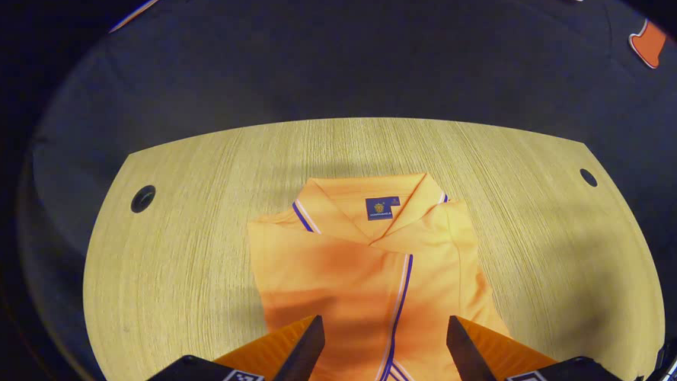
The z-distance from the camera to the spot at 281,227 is 26.4 centimetres.
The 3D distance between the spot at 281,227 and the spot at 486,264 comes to 23.7 centimetres.
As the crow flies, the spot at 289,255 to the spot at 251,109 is 29.1 centimetres.
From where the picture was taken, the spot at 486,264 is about 22.4 centimetres away.
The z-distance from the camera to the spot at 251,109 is 38.2 centimetres.
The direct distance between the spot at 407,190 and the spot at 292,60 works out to 26.6 centimetres.
